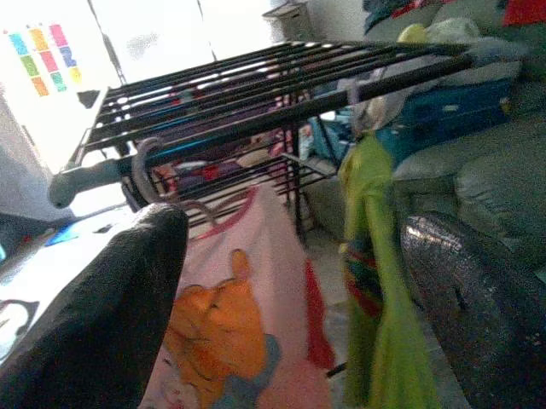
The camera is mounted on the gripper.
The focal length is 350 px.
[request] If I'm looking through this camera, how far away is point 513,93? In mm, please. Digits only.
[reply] 970
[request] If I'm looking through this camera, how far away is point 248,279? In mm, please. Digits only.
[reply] 414
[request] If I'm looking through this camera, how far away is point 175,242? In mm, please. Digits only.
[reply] 88
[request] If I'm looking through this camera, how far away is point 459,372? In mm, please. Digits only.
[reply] 76
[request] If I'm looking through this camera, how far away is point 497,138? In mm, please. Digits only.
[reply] 868
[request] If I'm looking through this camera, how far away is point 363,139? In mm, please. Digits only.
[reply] 460
